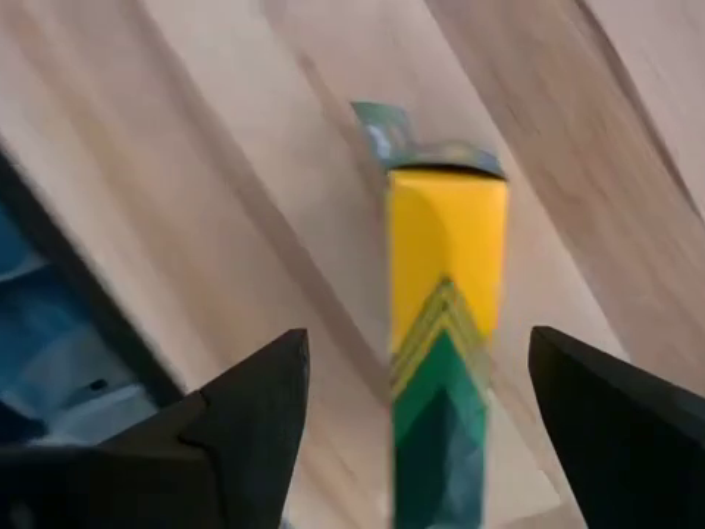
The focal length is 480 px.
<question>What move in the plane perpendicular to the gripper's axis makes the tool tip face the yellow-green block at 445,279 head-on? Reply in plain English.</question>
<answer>Needs 0.4 cm right and 1.4 cm up to point at the yellow-green block at 445,279.</answer>
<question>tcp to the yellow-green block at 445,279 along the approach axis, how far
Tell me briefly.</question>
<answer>About 0.6 cm, forward only.</answer>
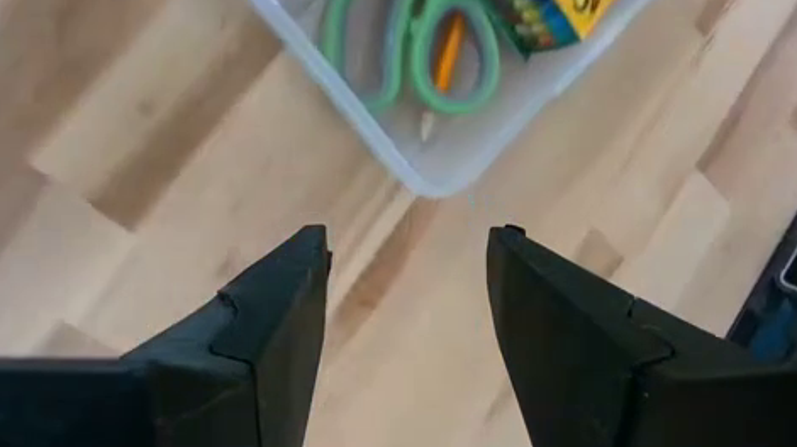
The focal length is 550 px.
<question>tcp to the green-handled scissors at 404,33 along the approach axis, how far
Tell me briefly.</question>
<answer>About 14.0 cm, forward only.</answer>
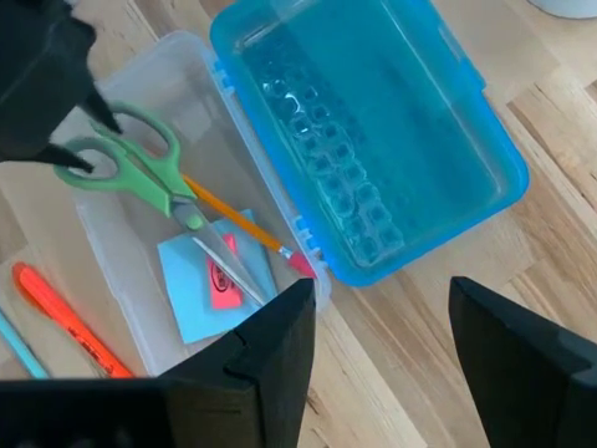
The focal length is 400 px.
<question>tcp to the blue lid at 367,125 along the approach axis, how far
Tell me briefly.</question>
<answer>About 20.4 cm, forward only.</answer>
